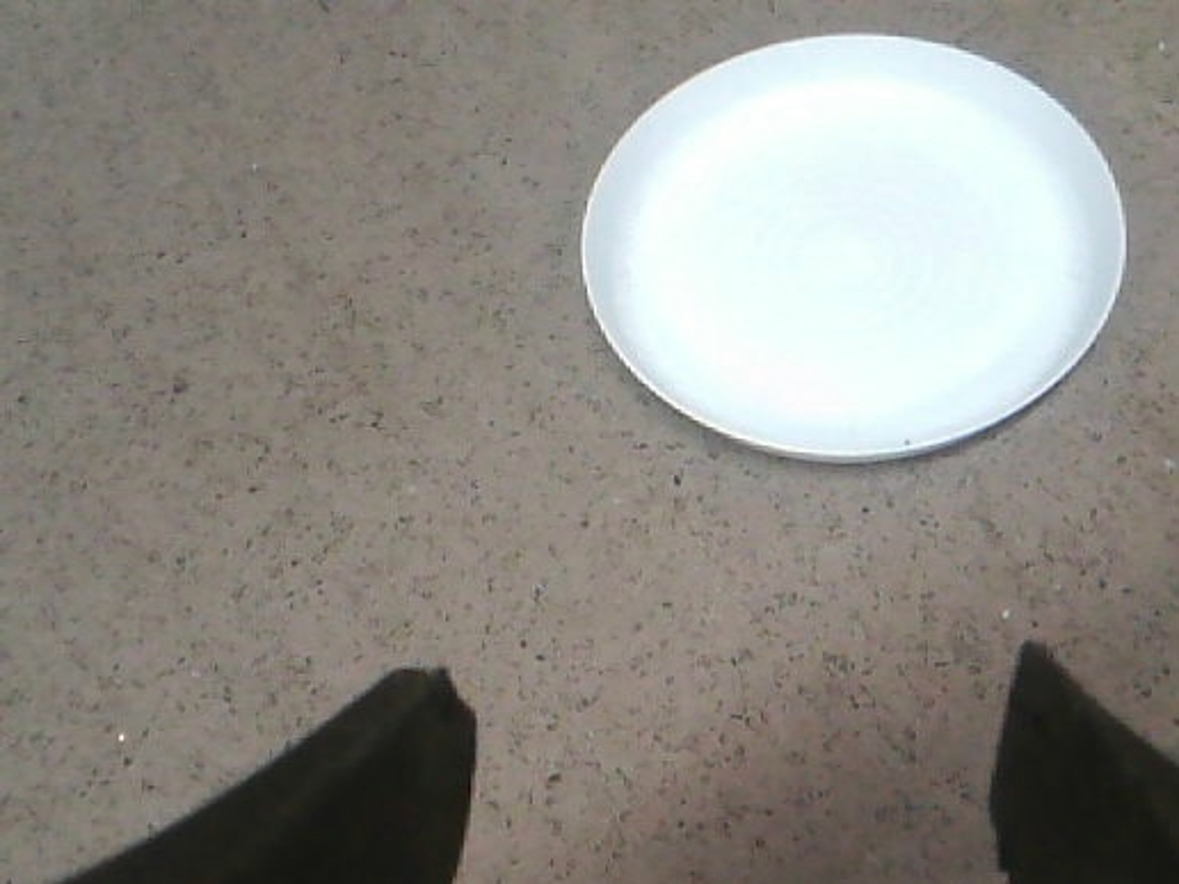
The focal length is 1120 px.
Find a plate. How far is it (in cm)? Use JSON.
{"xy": [855, 238], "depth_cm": 40.1}
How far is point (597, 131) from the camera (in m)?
0.442
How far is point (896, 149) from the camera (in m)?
0.420
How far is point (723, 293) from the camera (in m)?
0.395
